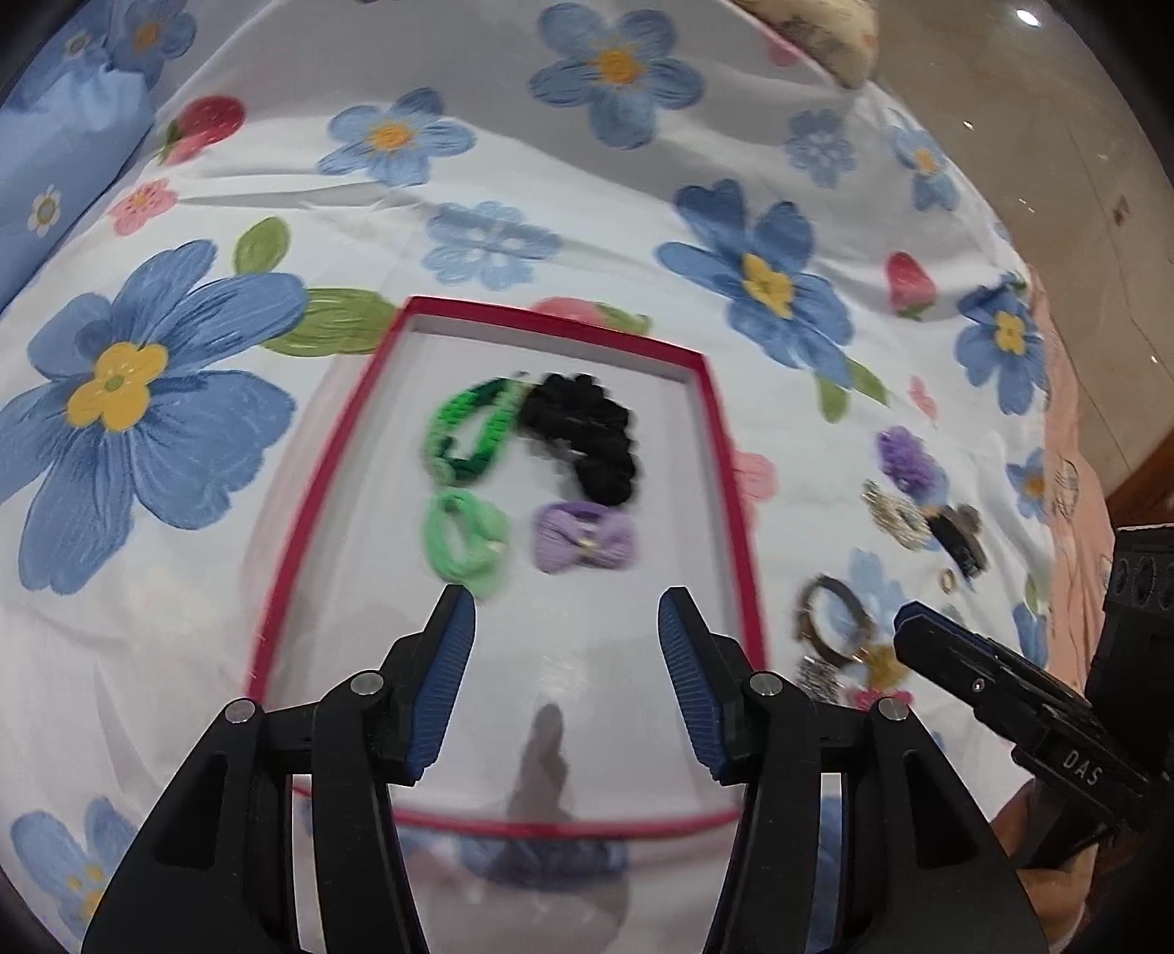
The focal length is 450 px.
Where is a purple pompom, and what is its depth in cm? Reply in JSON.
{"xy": [907, 465], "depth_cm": 35.5}
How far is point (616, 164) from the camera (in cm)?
37.7
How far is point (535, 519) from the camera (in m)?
0.229
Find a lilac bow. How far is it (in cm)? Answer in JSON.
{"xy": [580, 531], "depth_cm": 21.8}
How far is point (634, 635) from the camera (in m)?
0.205
